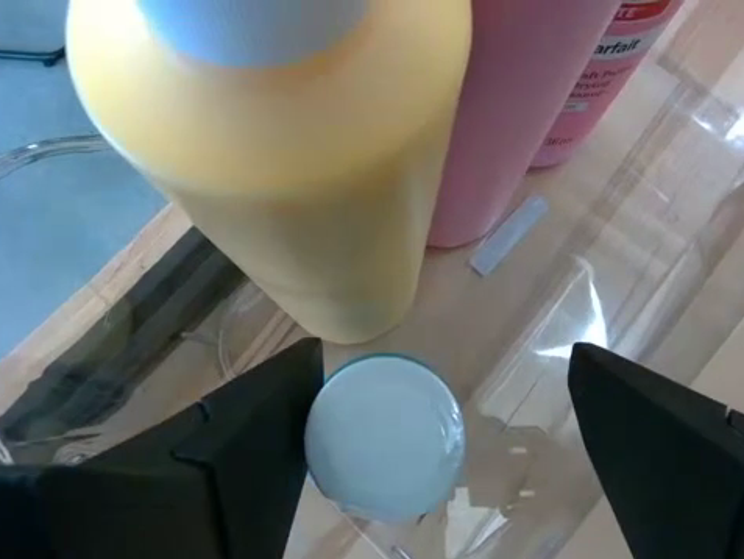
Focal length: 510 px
**If someone at the camera is told to take the leftmost of the two, which do they pick, the small bottle near (635, 44) or the yellow-orange bottle near (273, 102)?**
The yellow-orange bottle

**Is it wrong to say the small bottle near (635, 44) isn't to the right of the yellow-orange bottle near (273, 102)?**
Yes

**Which has less clearance from the photo's top edge, the white cap near (386, 437) or the yellow-orange bottle near (273, 102)?**
The yellow-orange bottle

